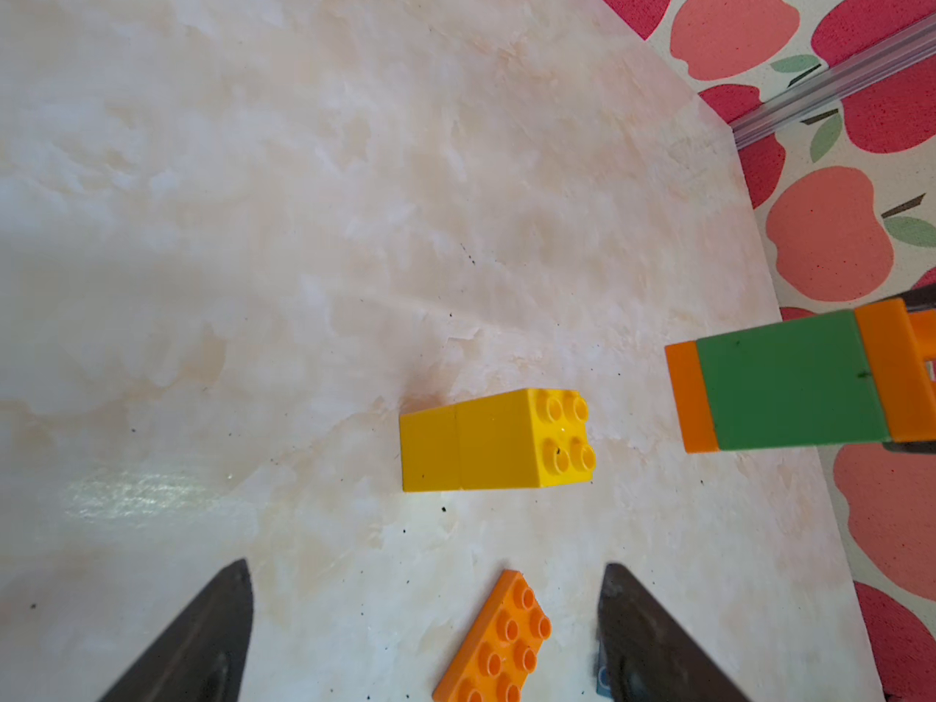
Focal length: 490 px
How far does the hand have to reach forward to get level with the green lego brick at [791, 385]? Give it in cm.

Approximately 4.9 cm.

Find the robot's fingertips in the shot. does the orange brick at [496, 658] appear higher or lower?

In the shot, the orange brick at [496, 658] appears lower than the robot's fingertips.

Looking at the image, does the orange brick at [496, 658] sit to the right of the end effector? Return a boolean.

true

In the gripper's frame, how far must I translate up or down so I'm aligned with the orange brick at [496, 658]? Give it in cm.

Go 13.6 cm down.

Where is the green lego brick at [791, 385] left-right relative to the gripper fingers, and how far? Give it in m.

About 0.100 m right, I think.

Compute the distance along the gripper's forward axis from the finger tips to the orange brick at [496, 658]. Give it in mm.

Still 63 mm.

